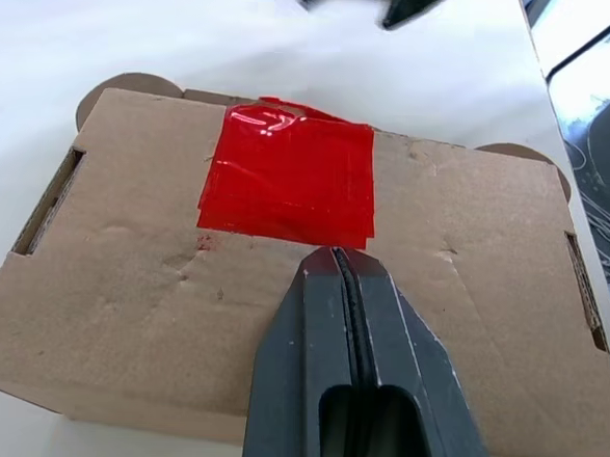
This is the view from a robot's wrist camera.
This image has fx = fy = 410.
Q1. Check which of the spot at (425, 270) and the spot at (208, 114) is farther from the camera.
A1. The spot at (208, 114)

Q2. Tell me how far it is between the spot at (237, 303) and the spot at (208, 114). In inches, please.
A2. Approx. 2.5 in

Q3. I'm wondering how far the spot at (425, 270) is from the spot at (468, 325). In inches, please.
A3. Approx. 0.7 in

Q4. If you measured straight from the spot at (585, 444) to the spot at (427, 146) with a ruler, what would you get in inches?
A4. Approx. 3.5 in

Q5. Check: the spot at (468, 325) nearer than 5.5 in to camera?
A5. Yes

